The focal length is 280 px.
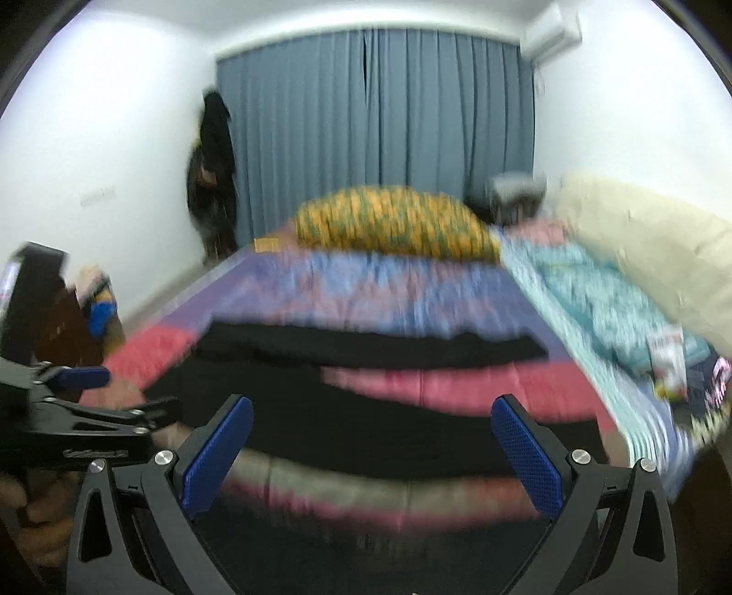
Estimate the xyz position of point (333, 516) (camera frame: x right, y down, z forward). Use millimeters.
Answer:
(-50, 273, 315)

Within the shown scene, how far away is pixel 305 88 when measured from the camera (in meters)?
2.09

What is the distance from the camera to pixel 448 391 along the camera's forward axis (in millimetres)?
550

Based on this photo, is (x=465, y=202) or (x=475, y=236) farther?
(x=465, y=202)

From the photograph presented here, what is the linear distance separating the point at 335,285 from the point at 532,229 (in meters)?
1.40

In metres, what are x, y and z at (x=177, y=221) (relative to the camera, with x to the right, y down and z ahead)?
(-1.882, -0.919, 2.176)

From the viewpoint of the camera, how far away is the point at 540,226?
1538 mm

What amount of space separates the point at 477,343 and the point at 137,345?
0.98 meters

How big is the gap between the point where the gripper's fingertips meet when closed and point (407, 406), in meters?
0.39

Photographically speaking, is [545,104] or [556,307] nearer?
[556,307]

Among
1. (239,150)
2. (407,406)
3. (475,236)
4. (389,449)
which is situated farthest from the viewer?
(239,150)

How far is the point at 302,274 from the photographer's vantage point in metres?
1.09

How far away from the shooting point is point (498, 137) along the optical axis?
7.193 ft

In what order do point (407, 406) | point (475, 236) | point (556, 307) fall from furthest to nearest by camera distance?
point (475, 236) → point (556, 307) → point (407, 406)

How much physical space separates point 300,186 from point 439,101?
1.62 m

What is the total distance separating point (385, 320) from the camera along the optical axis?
2.650 ft

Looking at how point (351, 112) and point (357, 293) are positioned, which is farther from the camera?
point (351, 112)

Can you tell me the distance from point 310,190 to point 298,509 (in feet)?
9.20

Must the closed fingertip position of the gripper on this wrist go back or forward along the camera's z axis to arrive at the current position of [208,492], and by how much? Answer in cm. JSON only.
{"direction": "back", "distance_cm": 6.0}

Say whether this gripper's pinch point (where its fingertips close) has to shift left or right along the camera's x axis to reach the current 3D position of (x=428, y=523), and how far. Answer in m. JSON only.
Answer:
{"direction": "right", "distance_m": 0.080}

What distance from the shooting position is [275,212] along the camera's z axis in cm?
275.4

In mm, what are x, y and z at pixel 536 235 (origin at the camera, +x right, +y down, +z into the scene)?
(1032, -503, 1488)

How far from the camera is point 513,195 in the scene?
6.960 ft

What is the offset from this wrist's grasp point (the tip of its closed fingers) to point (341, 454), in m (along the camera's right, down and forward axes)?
(-0.045, 0.174, 0.265)

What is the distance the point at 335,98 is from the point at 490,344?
2.70 meters

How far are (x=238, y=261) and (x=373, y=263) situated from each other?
0.65 metres

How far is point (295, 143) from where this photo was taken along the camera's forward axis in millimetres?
2393
